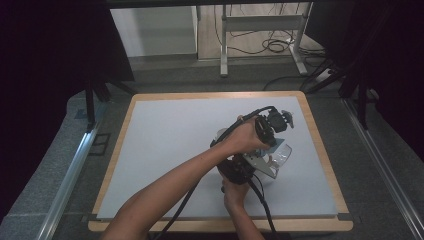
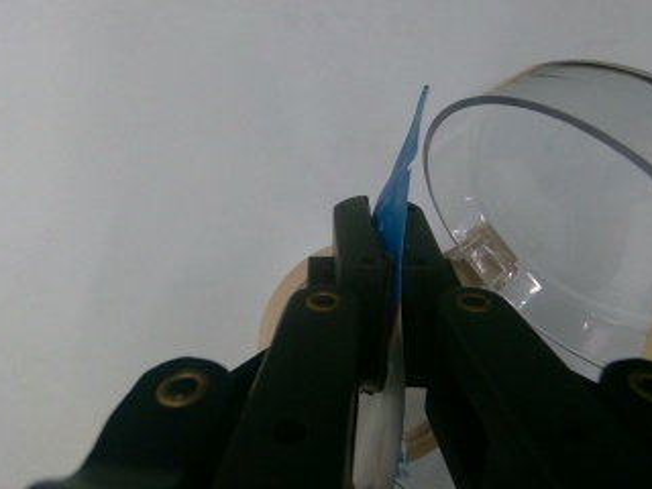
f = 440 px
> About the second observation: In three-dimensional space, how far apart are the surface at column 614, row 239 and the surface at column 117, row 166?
That's roughly 29.0 centimetres.
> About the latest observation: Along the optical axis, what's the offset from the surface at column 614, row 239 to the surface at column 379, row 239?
-13.6 centimetres, approximately.
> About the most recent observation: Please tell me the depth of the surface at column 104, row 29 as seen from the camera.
About 27.8 centimetres.
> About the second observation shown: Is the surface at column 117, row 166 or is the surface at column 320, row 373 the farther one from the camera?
My answer is the surface at column 117, row 166.
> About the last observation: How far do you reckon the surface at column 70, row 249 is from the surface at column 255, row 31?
My estimate is 17.2 centimetres.
